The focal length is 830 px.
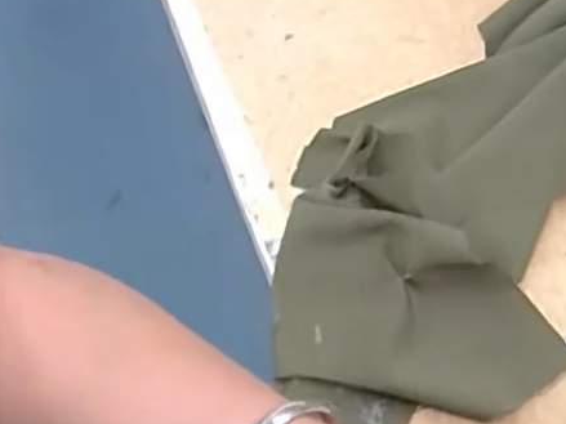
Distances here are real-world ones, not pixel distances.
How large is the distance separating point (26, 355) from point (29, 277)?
36 millimetres

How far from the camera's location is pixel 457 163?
56.2 cm

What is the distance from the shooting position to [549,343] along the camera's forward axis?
52.7 cm

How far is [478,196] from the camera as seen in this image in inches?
21.92

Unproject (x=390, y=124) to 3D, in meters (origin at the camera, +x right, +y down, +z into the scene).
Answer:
(0.076, -0.062, 0.585)

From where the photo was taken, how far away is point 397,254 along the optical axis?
0.543m

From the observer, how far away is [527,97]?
0.561 meters

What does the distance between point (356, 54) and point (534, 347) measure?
251mm

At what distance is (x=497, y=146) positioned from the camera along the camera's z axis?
1.836ft

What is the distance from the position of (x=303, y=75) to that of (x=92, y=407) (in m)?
0.384

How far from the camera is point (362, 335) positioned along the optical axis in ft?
1.772

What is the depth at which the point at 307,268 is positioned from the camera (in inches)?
22.12

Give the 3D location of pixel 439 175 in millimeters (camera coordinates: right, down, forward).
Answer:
(107, -25, 562)

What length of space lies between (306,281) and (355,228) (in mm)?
51

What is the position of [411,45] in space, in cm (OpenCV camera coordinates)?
(9.7, -12.6, 61.5)

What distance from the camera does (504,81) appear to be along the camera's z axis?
57.3 cm

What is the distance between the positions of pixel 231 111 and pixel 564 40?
0.245 meters
